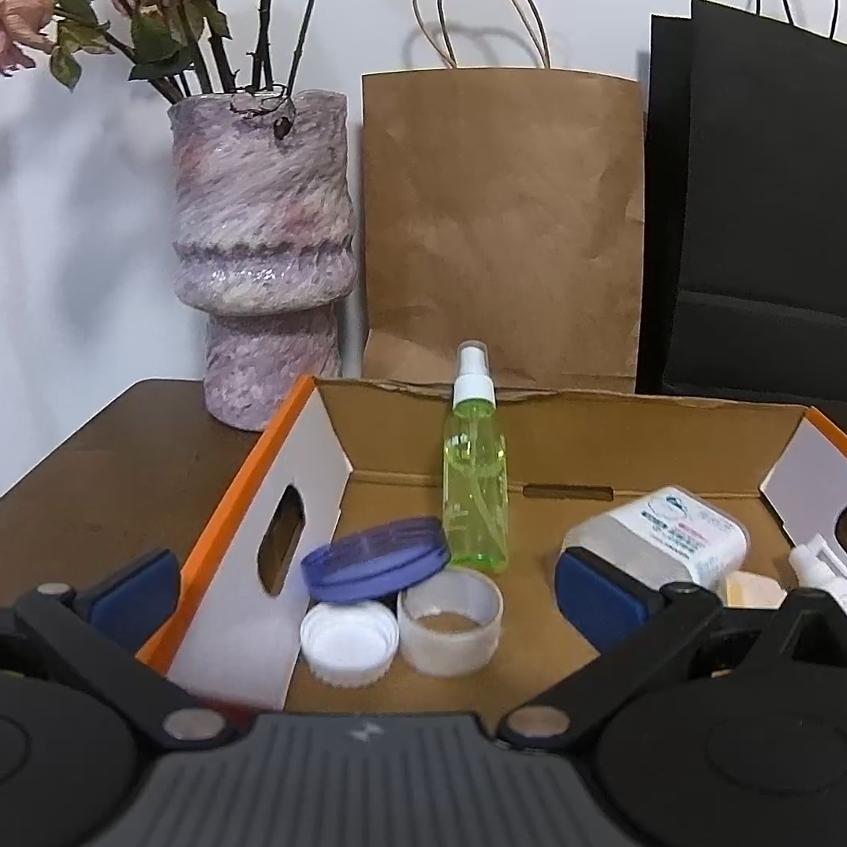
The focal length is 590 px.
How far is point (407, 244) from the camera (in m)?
0.42
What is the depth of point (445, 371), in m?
0.43
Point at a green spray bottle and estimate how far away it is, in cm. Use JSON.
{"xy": [475, 482], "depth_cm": 28.1}
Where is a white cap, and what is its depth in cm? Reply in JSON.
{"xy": [348, 643], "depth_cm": 22.8}
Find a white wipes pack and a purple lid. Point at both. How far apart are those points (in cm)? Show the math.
White wipes pack: at (662, 541), depth ≈ 23.5 cm
Purple lid: at (376, 558), depth ≈ 24.3 cm
Difference in the image plane ≈ 12.8 cm
Depth difference = 24.3 - 23.5 = 0.8 cm
Distance = √(difference in the image plane² + depth difference²) = √(12.8² + 0.8²) = 12.8 cm
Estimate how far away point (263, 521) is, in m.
0.24
